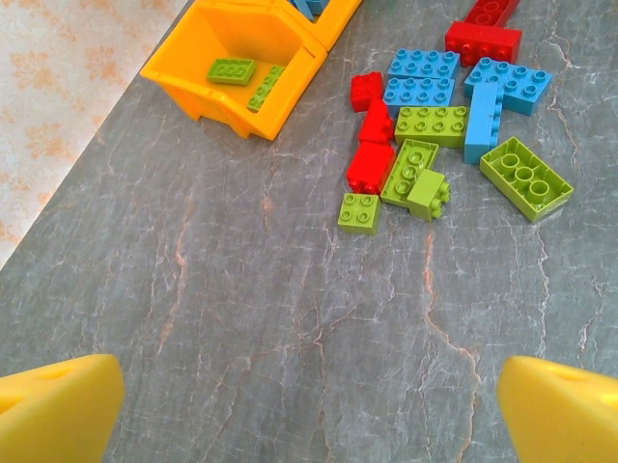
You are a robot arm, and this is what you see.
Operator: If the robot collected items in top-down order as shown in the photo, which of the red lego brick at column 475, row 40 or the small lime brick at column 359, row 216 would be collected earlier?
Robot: the red lego brick
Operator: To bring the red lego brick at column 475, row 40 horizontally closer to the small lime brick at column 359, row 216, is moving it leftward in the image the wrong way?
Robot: no
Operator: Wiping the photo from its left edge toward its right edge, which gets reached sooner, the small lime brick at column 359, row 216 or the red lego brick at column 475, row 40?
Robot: the small lime brick
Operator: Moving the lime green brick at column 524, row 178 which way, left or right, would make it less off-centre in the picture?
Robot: left
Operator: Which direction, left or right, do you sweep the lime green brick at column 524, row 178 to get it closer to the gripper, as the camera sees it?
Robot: left
